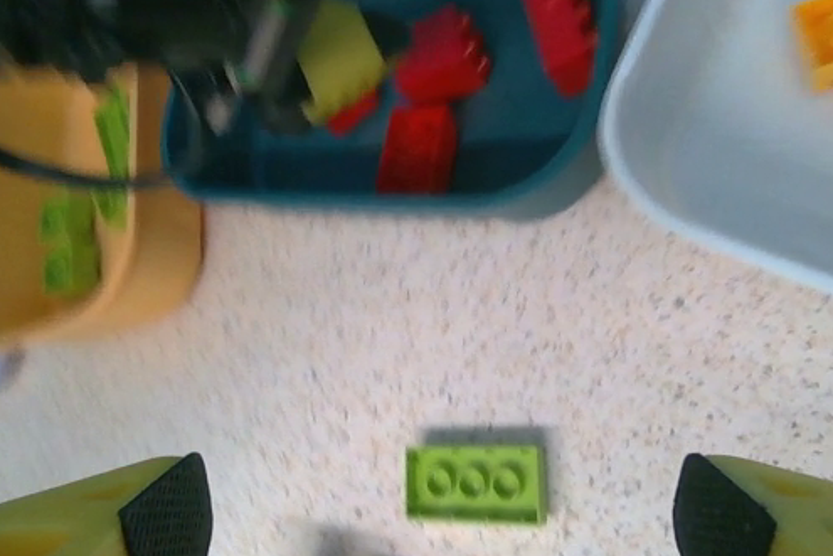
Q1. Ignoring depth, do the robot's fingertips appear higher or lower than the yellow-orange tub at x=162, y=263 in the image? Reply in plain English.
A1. In the image, the robot's fingertips appear lower than the yellow-orange tub at x=162, y=263.

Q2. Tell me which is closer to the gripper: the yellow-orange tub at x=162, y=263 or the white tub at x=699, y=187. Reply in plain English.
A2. I'd say the white tub.

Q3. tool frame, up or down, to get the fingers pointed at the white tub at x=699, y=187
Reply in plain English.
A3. It's down.

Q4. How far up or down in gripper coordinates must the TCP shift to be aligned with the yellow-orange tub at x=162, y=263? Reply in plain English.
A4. It's 0.103 m down in the gripper's frame.

